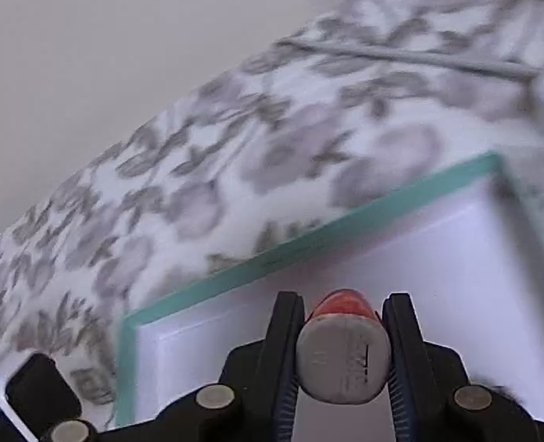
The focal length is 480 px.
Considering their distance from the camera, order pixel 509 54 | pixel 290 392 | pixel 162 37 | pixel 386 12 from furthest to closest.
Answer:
pixel 162 37, pixel 386 12, pixel 509 54, pixel 290 392

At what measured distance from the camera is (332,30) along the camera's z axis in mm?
343

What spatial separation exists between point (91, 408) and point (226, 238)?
156 millimetres

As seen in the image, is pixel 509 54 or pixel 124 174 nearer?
pixel 509 54

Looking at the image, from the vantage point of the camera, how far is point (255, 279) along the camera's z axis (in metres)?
0.247

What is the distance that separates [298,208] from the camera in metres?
0.276

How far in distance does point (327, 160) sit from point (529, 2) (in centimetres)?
16.4

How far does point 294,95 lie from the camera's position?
0.331 m

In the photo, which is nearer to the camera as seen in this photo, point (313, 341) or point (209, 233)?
point (313, 341)

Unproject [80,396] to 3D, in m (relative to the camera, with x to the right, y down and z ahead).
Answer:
(-0.142, 0.128, 0.316)

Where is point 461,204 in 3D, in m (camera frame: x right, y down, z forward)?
(0.086, -0.007, 0.207)

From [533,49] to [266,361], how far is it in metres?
0.236

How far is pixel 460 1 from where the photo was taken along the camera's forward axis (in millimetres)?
282

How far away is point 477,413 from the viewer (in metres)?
0.068

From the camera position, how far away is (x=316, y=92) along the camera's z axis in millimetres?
319

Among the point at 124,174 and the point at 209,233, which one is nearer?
the point at 209,233

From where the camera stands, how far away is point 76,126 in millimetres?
460

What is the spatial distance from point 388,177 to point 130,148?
0.275 meters

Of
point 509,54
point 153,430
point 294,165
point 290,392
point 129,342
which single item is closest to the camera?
point 153,430

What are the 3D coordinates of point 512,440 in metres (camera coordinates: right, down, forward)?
(0.035, 0.034, 0.061)

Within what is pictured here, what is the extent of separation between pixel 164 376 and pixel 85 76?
0.960 ft

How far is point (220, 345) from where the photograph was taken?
0.845ft

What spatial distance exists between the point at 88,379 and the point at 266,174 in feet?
0.638
